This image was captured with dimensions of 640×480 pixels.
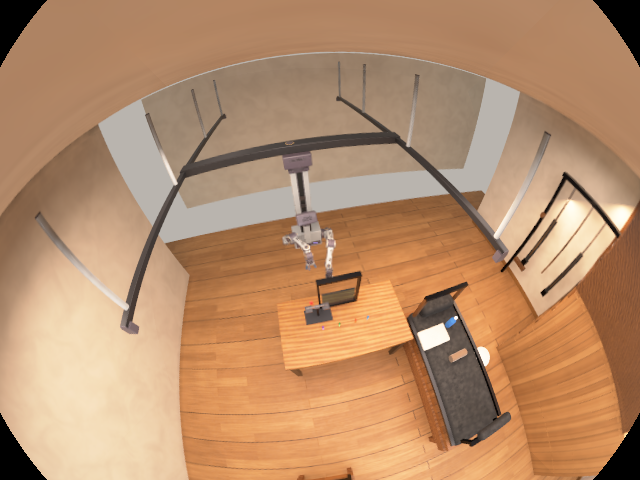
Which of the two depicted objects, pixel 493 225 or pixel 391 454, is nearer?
pixel 391 454

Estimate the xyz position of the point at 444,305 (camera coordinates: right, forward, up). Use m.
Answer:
(1.469, 2.222, -0.773)

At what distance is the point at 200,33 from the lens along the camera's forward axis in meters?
0.123

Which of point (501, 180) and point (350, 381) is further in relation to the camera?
point (501, 180)

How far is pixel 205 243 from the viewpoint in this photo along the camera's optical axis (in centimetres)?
432.3

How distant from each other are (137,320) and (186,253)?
7.712ft

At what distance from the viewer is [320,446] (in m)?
1.883

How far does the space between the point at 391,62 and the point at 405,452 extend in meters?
6.852

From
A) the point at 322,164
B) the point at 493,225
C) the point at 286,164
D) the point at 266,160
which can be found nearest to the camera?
the point at 286,164

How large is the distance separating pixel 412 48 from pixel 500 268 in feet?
15.347

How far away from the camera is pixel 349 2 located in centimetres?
9.7

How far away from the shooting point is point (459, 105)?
436.8 centimetres

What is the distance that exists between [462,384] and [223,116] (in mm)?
4692

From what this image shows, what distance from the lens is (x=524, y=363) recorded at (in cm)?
178.6

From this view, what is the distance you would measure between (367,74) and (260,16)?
5.019 meters

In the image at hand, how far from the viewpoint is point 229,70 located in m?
3.135

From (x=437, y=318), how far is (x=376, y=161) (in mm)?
4371

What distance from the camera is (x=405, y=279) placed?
350.9cm

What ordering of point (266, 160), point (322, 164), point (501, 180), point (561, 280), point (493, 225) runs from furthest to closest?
point (322, 164)
point (266, 160)
point (493, 225)
point (501, 180)
point (561, 280)

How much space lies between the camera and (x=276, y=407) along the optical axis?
7.433ft

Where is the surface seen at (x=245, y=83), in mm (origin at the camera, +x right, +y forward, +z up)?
(-1490, 3429, 3129)

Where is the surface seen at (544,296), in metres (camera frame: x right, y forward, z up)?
(4.076, 2.377, -1.026)

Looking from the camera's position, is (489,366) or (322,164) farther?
(322,164)
